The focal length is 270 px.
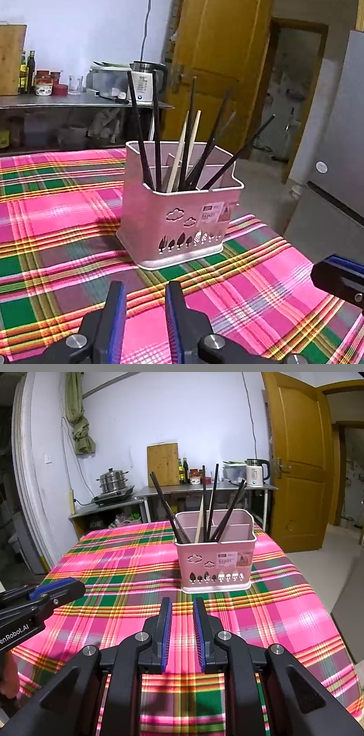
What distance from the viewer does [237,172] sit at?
3.02m

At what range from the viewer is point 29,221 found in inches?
14.14

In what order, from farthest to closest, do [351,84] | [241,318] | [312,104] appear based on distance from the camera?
1. [312,104]
2. [351,84]
3. [241,318]

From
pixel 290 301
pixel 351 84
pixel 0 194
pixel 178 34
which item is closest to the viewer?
pixel 290 301

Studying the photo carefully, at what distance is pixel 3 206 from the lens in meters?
0.38

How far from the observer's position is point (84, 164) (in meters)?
0.62

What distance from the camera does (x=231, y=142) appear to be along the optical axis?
2178 millimetres

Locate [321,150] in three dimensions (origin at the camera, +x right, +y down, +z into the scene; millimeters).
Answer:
(639, -159, 1123)

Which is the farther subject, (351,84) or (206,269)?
(351,84)

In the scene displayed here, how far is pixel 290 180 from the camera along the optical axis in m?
3.14

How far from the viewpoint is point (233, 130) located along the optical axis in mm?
2140

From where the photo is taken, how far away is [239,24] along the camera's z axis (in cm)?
169.0

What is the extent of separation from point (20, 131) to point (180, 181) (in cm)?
142.1

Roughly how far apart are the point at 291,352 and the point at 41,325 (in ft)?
0.93

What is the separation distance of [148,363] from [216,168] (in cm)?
27.4

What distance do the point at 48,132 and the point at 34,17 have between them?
2.469 feet

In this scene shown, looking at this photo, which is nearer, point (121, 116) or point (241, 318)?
point (241, 318)

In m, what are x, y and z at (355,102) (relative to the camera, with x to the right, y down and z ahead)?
(0.746, -0.363, 0.955)

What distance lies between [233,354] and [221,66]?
1.93 meters

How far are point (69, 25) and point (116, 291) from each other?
1771 millimetres

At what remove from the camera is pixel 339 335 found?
290 mm

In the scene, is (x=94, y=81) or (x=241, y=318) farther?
(x=94, y=81)

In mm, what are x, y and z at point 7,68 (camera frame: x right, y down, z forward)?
(-951, -689, 1215)
